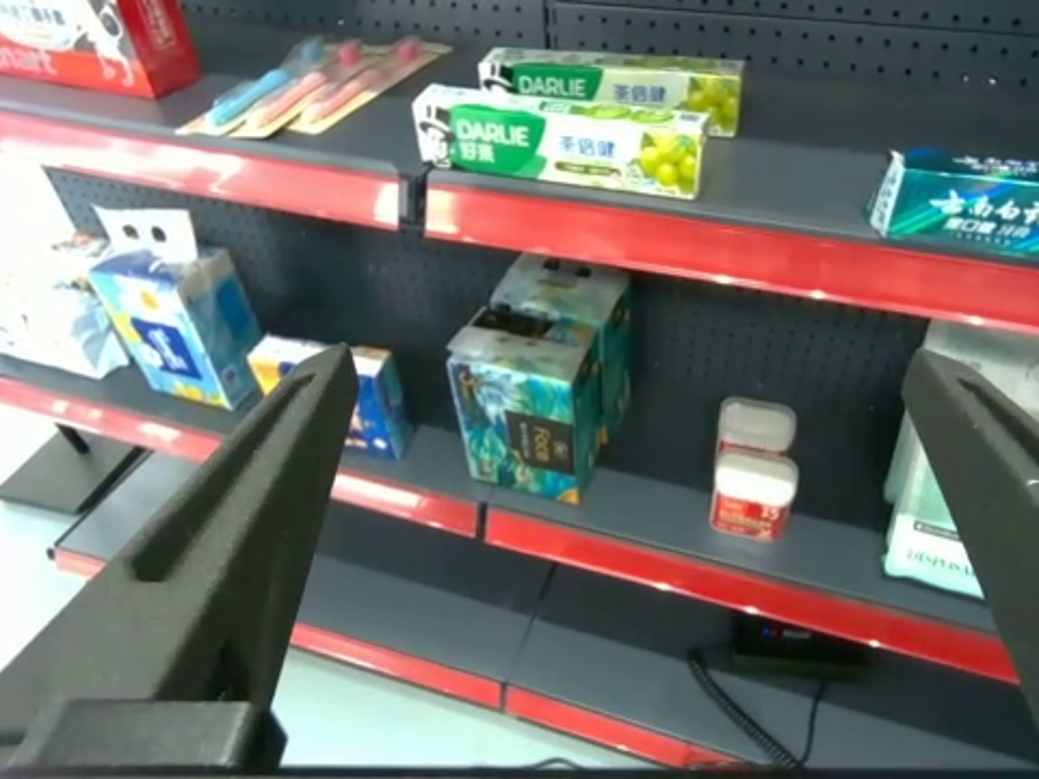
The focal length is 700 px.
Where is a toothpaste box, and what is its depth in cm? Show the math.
Pixel: (661, 83)
Opposite edges: (480, 80), (741, 99)
Size in pixels = sqrt((741 - 480)^2 + (99 - 80)^2) = 262 px
Actual size: about 21.5 cm
Distance = focal length * actual size / size in pixels = 700 * 21.5 / 262 = 57.4 cm
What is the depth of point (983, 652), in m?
0.679
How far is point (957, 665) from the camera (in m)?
0.684
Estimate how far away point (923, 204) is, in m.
0.441
